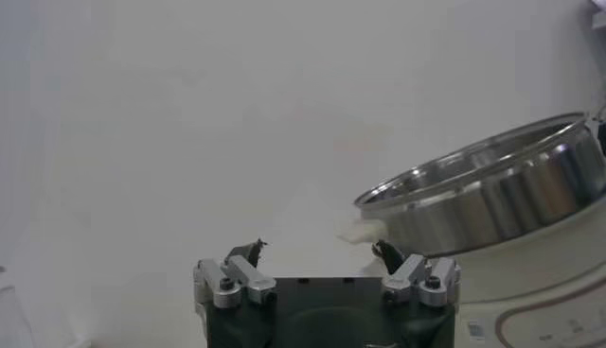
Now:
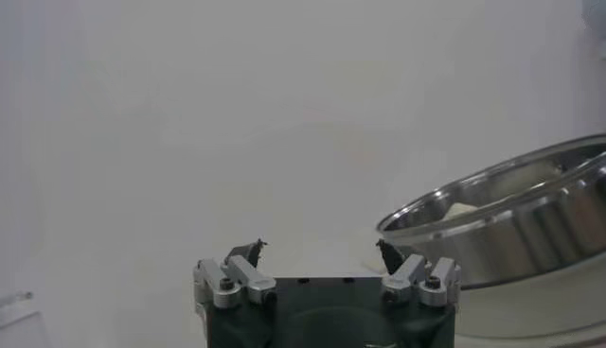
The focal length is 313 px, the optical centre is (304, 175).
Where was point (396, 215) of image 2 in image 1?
[374, 191]
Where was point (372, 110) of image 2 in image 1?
[355, 89]
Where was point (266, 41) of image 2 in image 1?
[249, 14]
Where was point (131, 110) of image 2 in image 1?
[107, 81]
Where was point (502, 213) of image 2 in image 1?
[471, 184]
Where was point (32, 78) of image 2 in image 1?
out of view
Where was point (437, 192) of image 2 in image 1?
[415, 170]
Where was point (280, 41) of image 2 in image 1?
[264, 15]
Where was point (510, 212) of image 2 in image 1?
[479, 183]
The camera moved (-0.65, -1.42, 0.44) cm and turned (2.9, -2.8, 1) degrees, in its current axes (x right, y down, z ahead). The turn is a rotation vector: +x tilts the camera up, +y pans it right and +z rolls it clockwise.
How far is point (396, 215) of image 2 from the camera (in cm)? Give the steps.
Match in image 1: (374, 191)
Lens distortion: small
Without the rotation = (374, 191) rotated by (-2.9, 2.8, -1) degrees = (391, 206)
Parallax in y = 206 − 215 = -9 px, too small to triangulate
Depth ≈ 49.6 cm
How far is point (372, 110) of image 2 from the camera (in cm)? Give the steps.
Match in image 1: (355, 89)
Lens distortion: small
Without the rotation = (355, 89) rotated by (-2.9, 2.8, -1) degrees = (369, 104)
Parallax in y = 104 − 110 = -6 px, too small to triangulate
Depth ≈ 72.2 cm
